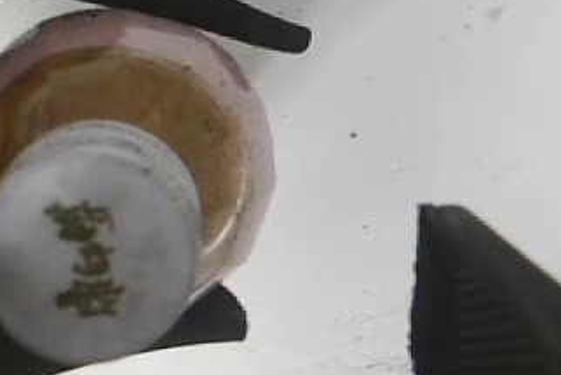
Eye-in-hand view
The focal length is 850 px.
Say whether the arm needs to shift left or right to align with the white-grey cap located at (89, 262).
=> Left.
